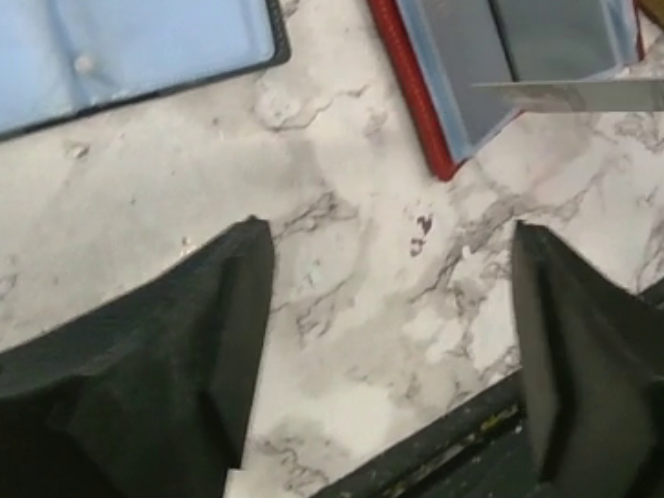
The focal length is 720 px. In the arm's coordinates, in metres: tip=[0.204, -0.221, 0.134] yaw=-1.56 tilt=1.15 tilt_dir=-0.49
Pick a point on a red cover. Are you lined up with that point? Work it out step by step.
Red cover: pixel (390, 26)
Going straight down, the gripper lands at: (129, 222)
Offset right in the picture ≈ 0.107 m
Offset up in the picture ≈ 0.080 m
Picture right, in the arm's axes = (cos(yaw), sin(yaw)) = (cos(-1.56), sin(-1.56)) = (0.011, -1.000)
Picture up, in the arm's axes = (-sin(yaw), cos(yaw)) = (1.000, 0.011)
Move = offset right × picture right + offset up × picture up = 0.107 × (0.011, -1.000) + 0.080 × (1.000, 0.011) = (0.081, -0.106) m
Goal = tip + move = (0.204, -0.221) + (0.081, -0.106) = (0.285, -0.327) m
Length of the move = √(0.081² + (-0.106)²) = 0.133 m
Lined up (within 0.02 m)? 0.133 ≥ 0.02, so no
